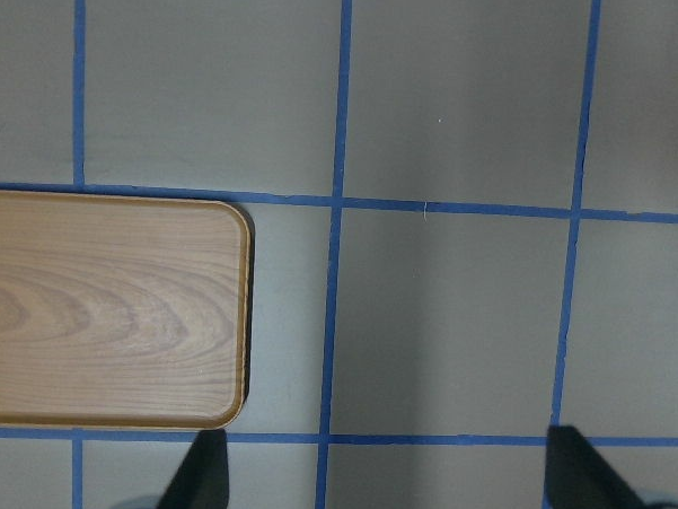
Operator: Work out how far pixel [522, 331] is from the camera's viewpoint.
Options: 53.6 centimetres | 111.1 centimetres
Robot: 53.6 centimetres
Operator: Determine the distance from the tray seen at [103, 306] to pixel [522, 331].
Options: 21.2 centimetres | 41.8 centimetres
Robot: 41.8 centimetres
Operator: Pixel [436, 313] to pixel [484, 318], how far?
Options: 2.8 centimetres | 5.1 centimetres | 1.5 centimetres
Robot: 5.1 centimetres
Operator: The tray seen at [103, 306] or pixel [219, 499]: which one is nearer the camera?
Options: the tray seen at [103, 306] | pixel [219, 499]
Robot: pixel [219, 499]
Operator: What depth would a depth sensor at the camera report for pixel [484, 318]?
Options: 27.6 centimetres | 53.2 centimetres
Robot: 53.2 centimetres
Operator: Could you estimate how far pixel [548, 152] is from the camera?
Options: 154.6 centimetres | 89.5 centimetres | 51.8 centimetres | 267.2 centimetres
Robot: 51.8 centimetres
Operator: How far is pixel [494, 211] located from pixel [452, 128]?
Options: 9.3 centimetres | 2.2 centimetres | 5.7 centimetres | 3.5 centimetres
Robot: 9.3 centimetres
